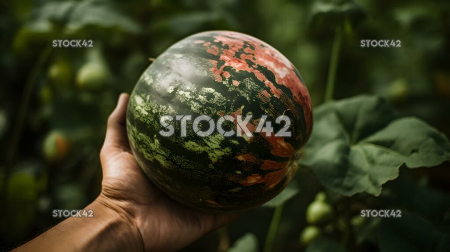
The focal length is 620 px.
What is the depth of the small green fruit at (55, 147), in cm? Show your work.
Edges: (55, 130), (55, 161)
True size ≈ 4.0 cm
Size in pixels = 161 − 130 = 31 px
Distance from the camera = focal length × true size / size in pixels = 620 × 4.0 / 31 = 80.0 cm
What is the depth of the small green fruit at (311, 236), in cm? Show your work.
Edges: (301, 243), (319, 227)
True size ≈ 2.6 cm
Size in pixels = √((319 − 301)² + (243 − 227)²) = 24 px
Distance from the camera = focal length × true size / size in pixels = 620 × 2.6 / 24 = 67.2 cm
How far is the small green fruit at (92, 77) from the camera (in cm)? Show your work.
Edges: (76, 75), (109, 75)
True size ≈ 4.1 cm
Size in pixels = 109 − 76 = 33 px
Distance from the camera = focal length × true size / size in pixels = 620 × 4.1 / 33 = 77.0 cm
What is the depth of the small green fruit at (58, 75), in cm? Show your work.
Edges: (60, 61), (60, 85)
True size ≈ 3.2 cm
Size in pixels = 85 − 61 = 24 px
Distance from the camera = focal length × true size / size in pixels = 620 × 3.2 / 24 = 82.7 cm
